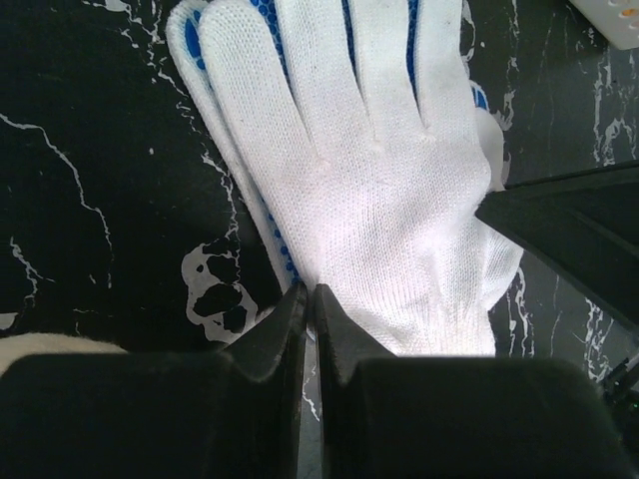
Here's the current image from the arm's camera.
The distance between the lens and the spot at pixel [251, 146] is 0.130 meters.
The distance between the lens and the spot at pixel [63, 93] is 0.110 meters.
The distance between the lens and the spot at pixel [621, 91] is 0.286 meters.
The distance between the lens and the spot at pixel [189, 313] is 0.137 meters.
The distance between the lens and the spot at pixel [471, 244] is 0.178 meters.
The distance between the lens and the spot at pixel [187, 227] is 0.133 meters.
